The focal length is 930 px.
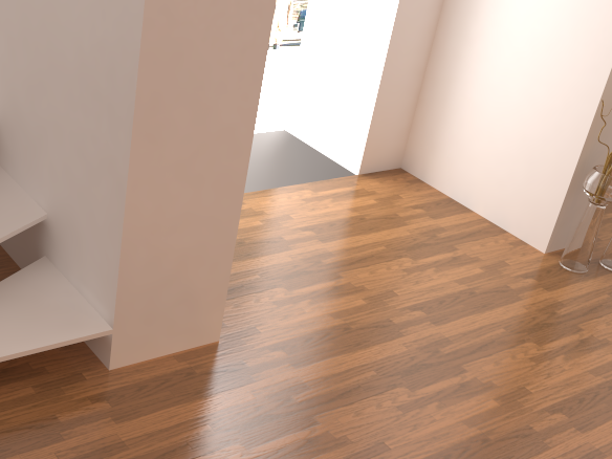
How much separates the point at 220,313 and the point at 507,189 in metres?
2.15

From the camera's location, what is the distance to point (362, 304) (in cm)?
419

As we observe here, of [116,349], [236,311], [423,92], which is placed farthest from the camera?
[423,92]

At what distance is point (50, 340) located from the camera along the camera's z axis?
3191 millimetres

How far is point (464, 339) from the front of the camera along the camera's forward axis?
4.08 meters

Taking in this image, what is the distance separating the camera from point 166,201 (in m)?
3.21

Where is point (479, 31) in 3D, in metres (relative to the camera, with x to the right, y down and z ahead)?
(0.93, -1.06, 5.15)

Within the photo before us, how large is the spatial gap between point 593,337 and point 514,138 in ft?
4.13

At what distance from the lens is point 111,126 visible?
10.1 feet

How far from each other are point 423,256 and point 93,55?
2204mm

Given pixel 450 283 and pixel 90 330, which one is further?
pixel 450 283

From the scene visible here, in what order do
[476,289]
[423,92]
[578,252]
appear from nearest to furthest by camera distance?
[476,289]
[578,252]
[423,92]

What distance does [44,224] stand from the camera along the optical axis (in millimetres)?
3644

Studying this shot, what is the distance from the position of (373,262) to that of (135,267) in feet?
5.28

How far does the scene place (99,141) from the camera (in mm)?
3172

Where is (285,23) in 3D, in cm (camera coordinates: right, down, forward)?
(-17, -162, 747)

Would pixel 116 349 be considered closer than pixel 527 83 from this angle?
Yes

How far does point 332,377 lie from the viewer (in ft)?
11.9

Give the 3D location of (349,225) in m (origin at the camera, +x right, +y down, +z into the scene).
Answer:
(0.23, -0.02, 4.89)

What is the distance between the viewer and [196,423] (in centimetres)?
322

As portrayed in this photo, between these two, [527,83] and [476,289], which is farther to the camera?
[527,83]

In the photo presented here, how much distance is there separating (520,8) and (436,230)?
1204 mm

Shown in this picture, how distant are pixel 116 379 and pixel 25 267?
611 mm
